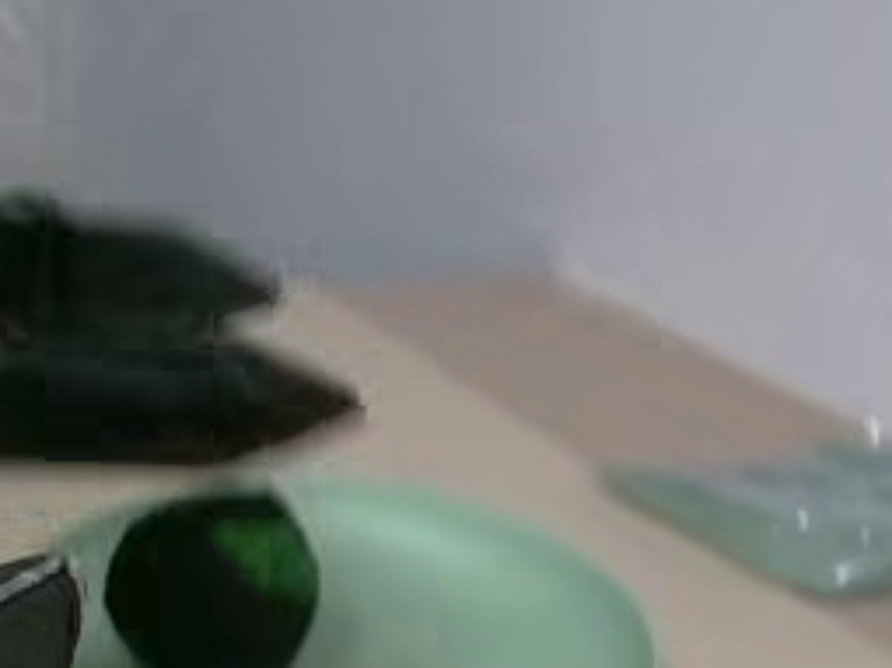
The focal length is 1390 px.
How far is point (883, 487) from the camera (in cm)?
59.5
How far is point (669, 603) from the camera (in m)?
0.500
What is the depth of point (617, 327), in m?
0.834
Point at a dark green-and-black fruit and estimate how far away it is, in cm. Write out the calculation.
Position in the image: (218, 589)
Edges: (128, 642), (313, 549)
Size in pixels = √((313 - 128)² + (642 - 549)²) = 207 px
Actual size ≈ 5.8 cm
Distance = focal length × actual size / size in pixels = 1390 × 5.8 / 207 = 38.9 cm
